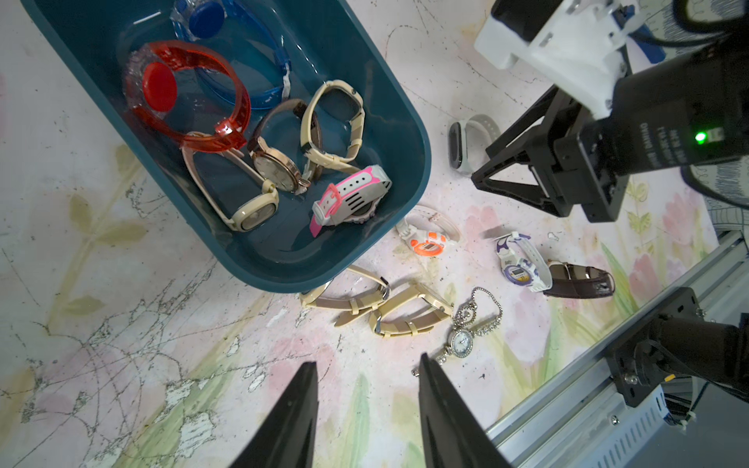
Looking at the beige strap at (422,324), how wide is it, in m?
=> My estimate is 0.040 m.
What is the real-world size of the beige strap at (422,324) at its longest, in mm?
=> That's around 59 mm.
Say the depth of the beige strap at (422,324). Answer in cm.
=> 23.7 cm or so.
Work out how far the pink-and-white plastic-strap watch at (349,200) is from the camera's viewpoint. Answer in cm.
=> Approximately 20.3 cm.
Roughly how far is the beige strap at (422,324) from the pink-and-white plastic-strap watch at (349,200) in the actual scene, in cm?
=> Around 12.4 cm, point to point.
